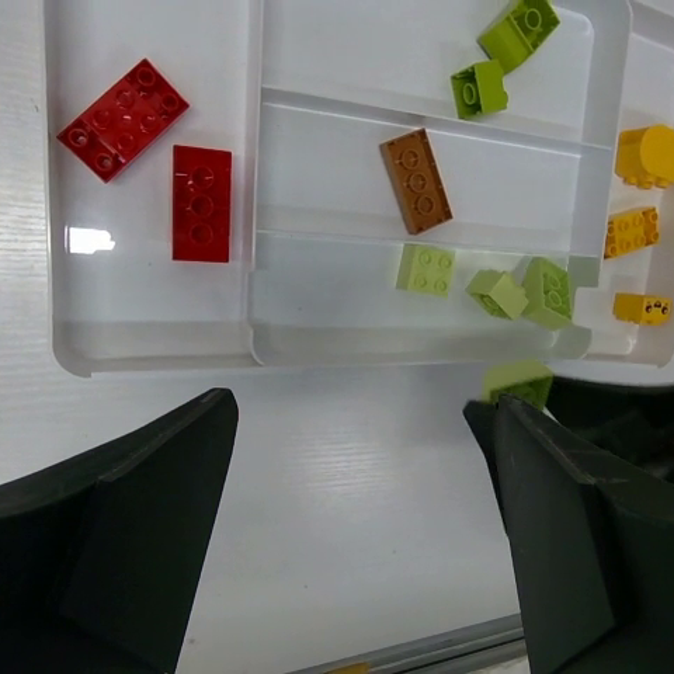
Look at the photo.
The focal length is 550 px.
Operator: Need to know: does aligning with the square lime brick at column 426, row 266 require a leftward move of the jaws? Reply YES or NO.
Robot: NO.
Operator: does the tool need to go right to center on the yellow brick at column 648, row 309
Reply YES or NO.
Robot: YES.
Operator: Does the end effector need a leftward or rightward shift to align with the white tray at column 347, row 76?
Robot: Left.
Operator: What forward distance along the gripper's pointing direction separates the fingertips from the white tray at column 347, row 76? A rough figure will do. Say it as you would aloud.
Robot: Twenty-seven centimetres.
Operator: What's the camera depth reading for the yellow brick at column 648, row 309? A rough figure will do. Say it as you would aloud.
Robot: Forty-five centimetres.
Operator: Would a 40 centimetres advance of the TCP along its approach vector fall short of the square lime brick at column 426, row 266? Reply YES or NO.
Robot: NO.
